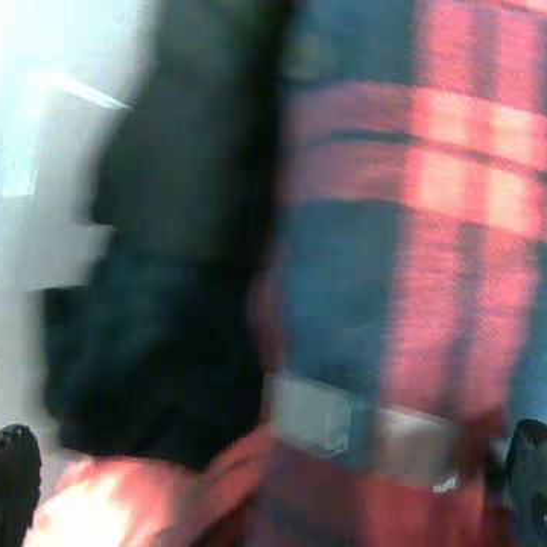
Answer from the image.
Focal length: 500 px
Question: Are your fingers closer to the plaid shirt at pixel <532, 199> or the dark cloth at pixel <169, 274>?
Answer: Go with the plaid shirt.

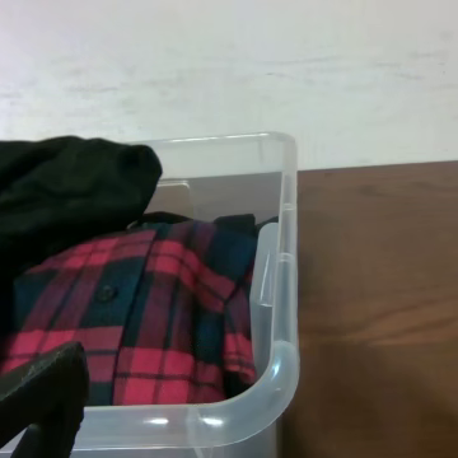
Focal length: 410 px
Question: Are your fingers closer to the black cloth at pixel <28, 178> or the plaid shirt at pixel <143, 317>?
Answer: Go with the plaid shirt.

